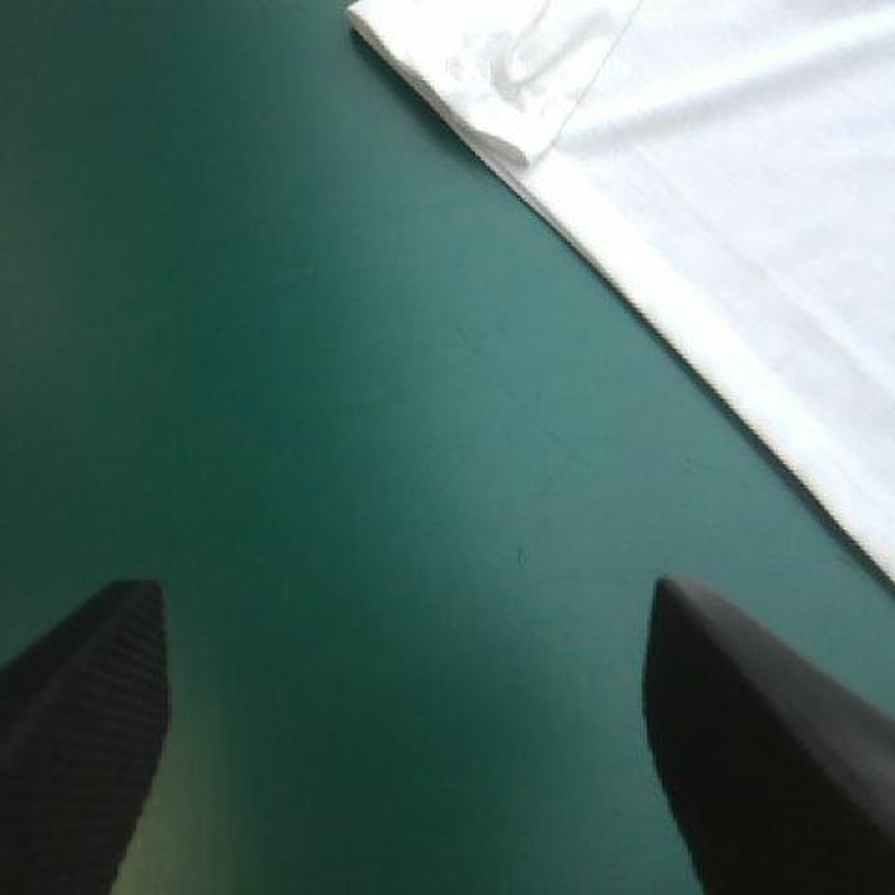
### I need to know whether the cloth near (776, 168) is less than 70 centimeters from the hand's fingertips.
Yes

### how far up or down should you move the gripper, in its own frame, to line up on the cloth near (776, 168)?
2.8 centimeters up

